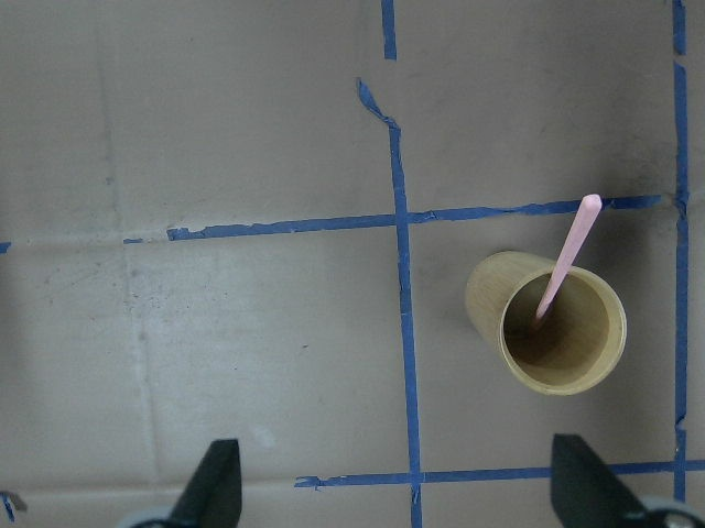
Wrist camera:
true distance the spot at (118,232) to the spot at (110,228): 8 mm
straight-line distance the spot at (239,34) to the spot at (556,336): 363 mm
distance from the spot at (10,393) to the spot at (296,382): 277 mm
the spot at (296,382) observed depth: 466 mm
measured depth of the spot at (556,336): 400 mm
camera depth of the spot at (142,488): 487 mm
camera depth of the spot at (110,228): 459 mm
